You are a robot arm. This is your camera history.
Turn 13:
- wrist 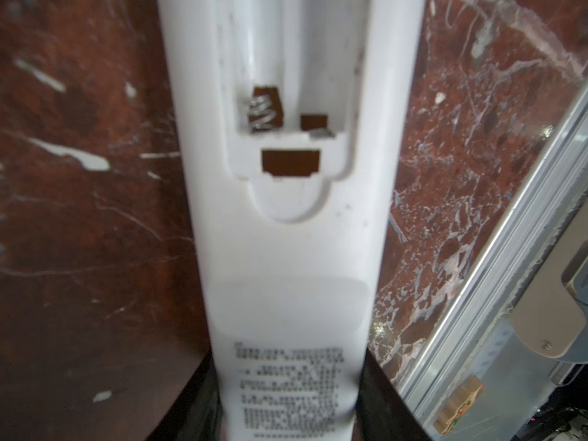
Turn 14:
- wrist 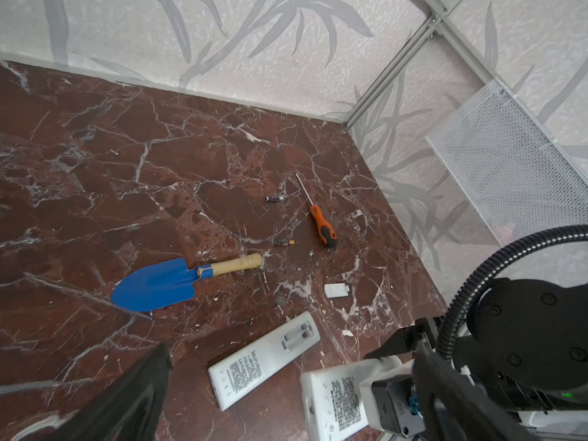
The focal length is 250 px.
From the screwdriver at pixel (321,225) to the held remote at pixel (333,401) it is 0.370 meters.
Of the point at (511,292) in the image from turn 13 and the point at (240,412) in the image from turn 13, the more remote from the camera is the point at (511,292) in the image from turn 13.
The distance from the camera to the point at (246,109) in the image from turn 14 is 0.625 meters.
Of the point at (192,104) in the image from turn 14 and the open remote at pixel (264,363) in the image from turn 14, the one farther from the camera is the point at (192,104) in the image from turn 14.
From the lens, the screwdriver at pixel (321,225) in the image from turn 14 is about 0.550 meters away.
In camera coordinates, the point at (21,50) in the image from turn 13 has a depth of 0.047 meters.
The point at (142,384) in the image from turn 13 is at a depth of 0.087 meters.
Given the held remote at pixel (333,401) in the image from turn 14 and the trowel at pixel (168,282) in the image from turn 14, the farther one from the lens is the trowel.
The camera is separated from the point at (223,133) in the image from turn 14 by 0.542 meters.
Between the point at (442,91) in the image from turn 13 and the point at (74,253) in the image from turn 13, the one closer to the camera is the point at (74,253) in the image from turn 13.
